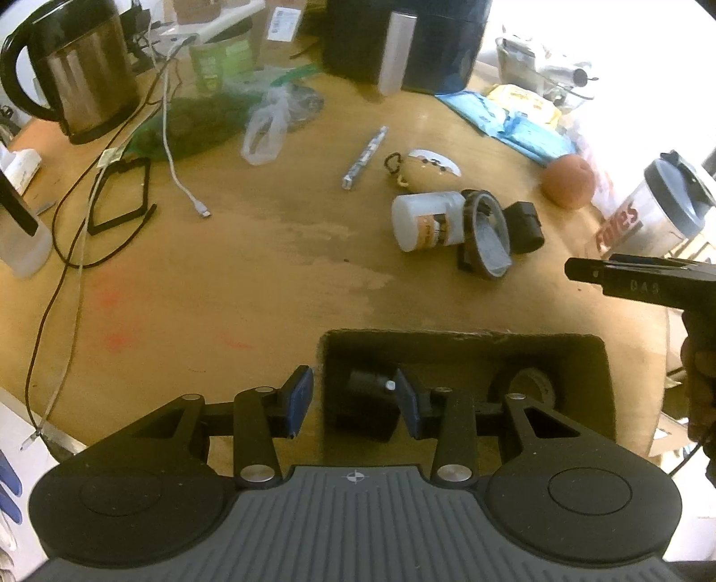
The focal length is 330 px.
<question>camera-to-spot at pixel (618, 189) minus camera-to-cardboard box seen at (461, 336)?</question>
<answer>15.1 centimetres</answer>
<question>Is it the case that the spot at pixel (110, 271) lies farther from the camera than the spot at pixel (401, 335)? Reply YES or NO.</question>
<answer>YES</answer>
<question>Which is further off, the spot at pixel (343, 138) or the tape roll seen at (533, 385)?</question>
<answer>the spot at pixel (343, 138)</answer>
<question>Find out if the spot at pixel (159, 64) is farther than 25 centimetres from the camera
Reply YES or NO.</question>
<answer>YES</answer>
<question>what depth is the spot at pixel (117, 224) at</question>
<answer>30.6 centimetres</answer>
